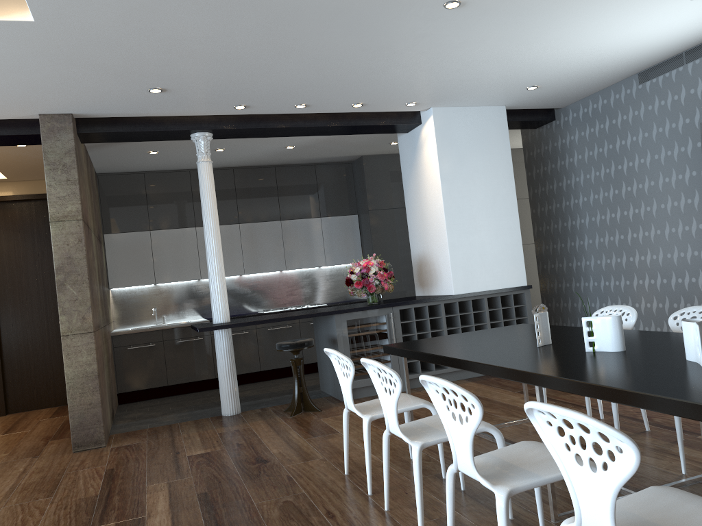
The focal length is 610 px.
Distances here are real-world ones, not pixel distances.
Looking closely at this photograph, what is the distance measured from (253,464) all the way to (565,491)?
7.12 feet

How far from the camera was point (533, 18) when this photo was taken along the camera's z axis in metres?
4.49

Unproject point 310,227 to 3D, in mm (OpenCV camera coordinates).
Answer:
(-586, -526, 8887)

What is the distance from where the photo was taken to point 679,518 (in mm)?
1745

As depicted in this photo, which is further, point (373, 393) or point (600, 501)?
point (373, 393)

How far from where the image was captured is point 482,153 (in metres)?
6.79

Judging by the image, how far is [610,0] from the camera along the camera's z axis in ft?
14.2

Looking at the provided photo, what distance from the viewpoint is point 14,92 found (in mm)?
4788

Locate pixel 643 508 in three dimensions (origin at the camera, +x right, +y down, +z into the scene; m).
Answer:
(0.88, 0.74, 1.84)

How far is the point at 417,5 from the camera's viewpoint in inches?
159

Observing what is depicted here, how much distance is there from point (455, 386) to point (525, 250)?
25.5 feet

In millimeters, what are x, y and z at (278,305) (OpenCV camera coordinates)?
(-1075, 627, 9040)

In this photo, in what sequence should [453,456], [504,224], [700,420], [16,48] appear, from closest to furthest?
1. [700,420]
2. [453,456]
3. [16,48]
4. [504,224]

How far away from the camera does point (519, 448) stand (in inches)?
99.9

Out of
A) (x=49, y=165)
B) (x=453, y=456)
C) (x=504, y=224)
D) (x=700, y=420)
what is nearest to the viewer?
(x=700, y=420)

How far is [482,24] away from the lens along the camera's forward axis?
451 cm

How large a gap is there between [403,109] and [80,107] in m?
3.22

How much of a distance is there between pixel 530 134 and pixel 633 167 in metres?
1.82

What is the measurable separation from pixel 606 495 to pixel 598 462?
0.28 ft

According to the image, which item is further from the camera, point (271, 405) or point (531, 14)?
point (271, 405)

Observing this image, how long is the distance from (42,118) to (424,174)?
3.92m

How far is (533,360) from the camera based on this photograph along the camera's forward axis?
9.85 feet

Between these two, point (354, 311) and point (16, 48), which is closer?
point (16, 48)
